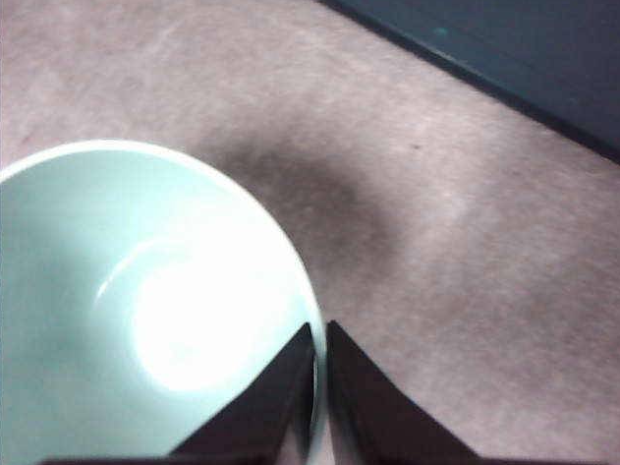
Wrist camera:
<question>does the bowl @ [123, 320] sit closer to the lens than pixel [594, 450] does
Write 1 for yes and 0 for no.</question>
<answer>0</answer>
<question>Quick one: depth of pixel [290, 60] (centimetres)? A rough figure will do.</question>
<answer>Roughly 17 cm</answer>
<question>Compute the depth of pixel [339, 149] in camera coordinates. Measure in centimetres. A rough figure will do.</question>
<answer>Roughly 16 cm</answer>
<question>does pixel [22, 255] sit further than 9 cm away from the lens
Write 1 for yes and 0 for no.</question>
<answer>1</answer>
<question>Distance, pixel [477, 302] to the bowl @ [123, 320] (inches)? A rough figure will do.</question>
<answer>Roughly 5 in</answer>
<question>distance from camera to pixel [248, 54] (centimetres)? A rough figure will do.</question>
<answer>Roughly 17 cm</answer>
